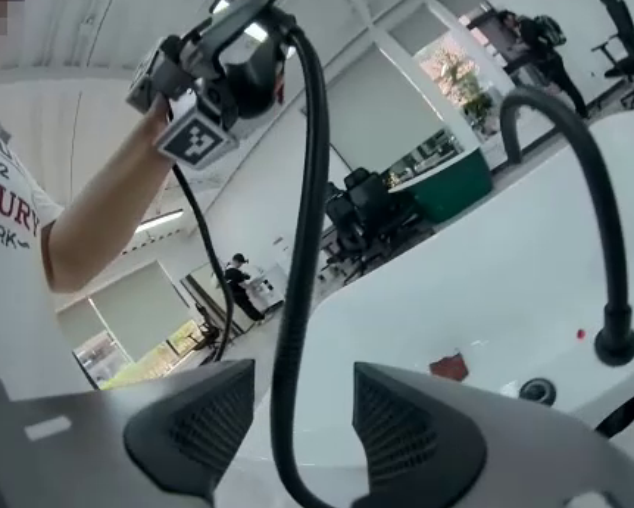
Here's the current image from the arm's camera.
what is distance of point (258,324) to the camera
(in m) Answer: 4.009 meters
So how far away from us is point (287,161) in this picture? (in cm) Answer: 356.4 centimeters
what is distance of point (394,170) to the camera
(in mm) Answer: 3215 millimeters
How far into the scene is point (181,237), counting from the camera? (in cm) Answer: 479.1 centimeters
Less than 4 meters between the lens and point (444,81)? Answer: yes
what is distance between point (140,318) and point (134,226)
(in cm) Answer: 497.6 centimeters
